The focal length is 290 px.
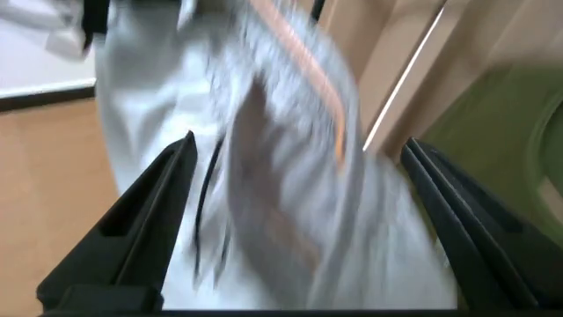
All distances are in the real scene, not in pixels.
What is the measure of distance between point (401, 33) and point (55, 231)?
1288mm

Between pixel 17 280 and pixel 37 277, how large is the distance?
0.06 meters

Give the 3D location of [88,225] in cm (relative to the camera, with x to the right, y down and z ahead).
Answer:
(-73.4, 25.6, 108.1)

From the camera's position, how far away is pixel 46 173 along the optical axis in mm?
1198

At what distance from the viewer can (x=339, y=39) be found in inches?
28.23

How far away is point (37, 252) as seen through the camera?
983 mm

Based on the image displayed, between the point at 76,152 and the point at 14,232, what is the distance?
0.40 metres

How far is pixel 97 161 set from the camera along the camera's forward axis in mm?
1275

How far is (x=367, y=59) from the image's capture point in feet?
2.19

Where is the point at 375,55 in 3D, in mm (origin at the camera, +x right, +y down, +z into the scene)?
(217, -235, 650)

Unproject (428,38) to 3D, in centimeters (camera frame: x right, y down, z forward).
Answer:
(30.0, -24.3, 57.1)

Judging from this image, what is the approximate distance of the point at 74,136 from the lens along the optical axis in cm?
134.1

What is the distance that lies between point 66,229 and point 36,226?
0.333 ft

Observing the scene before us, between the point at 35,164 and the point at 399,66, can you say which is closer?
the point at 399,66

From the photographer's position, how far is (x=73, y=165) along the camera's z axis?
123.8 centimetres

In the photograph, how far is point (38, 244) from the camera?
1.00m

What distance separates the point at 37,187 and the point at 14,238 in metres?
0.22

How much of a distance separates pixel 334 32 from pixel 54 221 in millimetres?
1193

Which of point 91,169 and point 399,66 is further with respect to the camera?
point 91,169

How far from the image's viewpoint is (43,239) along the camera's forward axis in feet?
3.33
